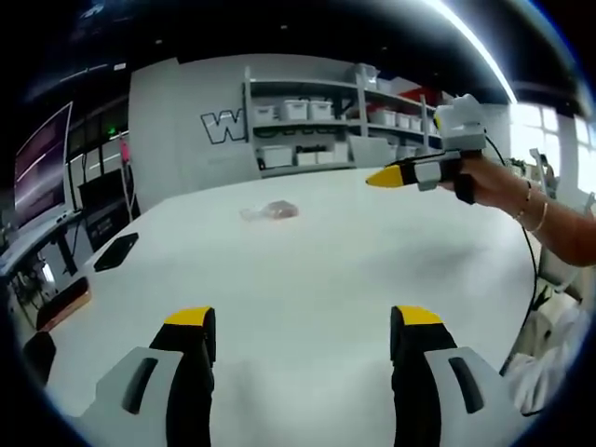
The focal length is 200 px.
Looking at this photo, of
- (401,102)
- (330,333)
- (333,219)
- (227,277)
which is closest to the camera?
(330,333)

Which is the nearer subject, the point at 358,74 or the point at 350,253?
the point at 350,253

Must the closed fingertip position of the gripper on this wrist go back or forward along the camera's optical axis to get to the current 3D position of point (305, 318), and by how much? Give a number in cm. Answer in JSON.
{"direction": "forward", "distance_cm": 3.9}

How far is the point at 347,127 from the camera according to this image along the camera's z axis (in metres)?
2.796

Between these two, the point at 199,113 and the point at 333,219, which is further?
the point at 199,113

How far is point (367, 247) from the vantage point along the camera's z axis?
0.912 feet

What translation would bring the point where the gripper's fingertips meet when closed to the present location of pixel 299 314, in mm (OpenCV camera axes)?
(1, 33, 45)

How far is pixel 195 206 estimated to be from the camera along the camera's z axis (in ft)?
2.134

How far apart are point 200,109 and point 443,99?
475.3 cm

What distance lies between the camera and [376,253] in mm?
257

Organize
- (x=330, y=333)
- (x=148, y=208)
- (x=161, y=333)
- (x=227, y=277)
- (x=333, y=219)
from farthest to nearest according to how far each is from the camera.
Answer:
(x=148, y=208) > (x=333, y=219) > (x=227, y=277) > (x=330, y=333) > (x=161, y=333)

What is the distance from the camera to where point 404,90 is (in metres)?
3.080

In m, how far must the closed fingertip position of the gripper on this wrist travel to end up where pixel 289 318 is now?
0.056

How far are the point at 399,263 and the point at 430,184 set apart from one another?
0.352 ft

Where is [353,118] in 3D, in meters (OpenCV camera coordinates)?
(0.860, -1.716, 2.836)

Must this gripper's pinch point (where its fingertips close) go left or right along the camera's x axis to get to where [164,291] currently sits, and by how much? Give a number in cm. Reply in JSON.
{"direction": "left", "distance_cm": 17.2}

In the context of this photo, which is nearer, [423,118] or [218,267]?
[218,267]

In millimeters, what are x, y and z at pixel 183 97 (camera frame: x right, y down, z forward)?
(-1576, -1701, 1911)

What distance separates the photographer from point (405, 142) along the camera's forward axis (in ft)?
10.366

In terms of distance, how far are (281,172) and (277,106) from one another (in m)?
0.875

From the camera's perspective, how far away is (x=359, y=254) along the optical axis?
0.261 meters

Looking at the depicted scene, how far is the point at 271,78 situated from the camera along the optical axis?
5.863 ft

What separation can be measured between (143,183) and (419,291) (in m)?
2.902

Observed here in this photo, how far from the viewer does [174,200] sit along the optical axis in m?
0.840

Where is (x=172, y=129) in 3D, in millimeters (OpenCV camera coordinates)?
(-1690, -1235, 1990)

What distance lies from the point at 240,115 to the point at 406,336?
9.485 ft

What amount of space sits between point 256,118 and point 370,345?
7.866 feet
